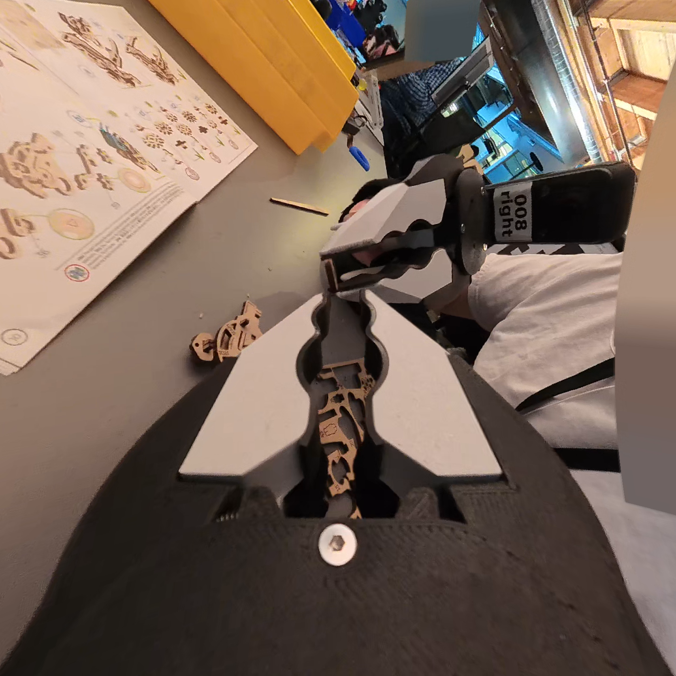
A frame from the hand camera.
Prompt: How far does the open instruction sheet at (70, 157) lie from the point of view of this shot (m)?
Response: 0.147m

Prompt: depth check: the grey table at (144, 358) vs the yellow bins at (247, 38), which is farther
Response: the yellow bins

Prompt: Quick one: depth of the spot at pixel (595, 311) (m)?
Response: 0.308m

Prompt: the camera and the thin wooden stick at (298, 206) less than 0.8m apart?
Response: yep

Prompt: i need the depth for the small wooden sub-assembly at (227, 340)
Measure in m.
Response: 0.175m

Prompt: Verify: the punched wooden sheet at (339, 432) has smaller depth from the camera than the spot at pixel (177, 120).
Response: yep

